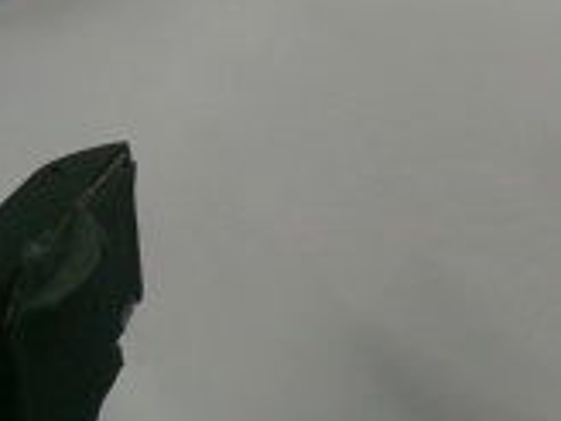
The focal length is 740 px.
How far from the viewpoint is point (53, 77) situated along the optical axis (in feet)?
0.633

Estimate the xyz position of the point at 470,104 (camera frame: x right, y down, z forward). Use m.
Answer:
(0.048, -0.027, 0.182)

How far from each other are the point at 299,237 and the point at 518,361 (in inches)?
2.13

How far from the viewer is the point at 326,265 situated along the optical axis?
0.166 metres

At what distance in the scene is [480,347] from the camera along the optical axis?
15.6 cm

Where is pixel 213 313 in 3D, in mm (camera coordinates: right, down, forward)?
(-14, 22, 164)

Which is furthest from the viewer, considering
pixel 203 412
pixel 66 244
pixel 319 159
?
pixel 319 159

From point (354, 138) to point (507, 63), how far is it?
46 mm

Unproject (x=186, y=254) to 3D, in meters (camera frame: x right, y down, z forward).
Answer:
(-0.021, 0.010, 0.170)

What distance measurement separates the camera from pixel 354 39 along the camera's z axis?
192mm

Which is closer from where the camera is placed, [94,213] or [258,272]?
[94,213]

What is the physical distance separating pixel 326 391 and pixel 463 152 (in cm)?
6.5

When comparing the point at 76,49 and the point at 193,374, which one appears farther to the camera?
the point at 76,49

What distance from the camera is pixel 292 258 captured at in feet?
0.550

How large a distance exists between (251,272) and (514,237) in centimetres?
6.0

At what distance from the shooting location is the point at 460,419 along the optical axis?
0.494ft

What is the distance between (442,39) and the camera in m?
0.191

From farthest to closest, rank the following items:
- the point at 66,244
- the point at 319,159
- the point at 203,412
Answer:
the point at 319,159, the point at 203,412, the point at 66,244

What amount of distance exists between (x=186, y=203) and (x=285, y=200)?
0.076ft

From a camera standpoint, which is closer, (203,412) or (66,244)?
(66,244)

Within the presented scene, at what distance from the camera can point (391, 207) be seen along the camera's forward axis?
0.171 m

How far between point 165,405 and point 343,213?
0.056 metres

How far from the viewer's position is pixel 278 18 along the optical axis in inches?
7.73
